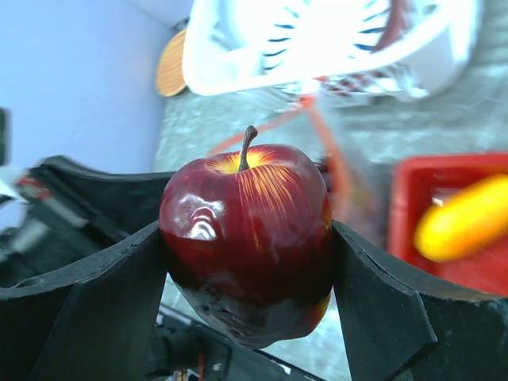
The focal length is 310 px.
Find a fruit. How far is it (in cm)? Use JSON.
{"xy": [246, 214], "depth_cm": 10.6}
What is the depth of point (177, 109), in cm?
78.8
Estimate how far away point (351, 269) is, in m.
0.10
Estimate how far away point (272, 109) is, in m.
0.59
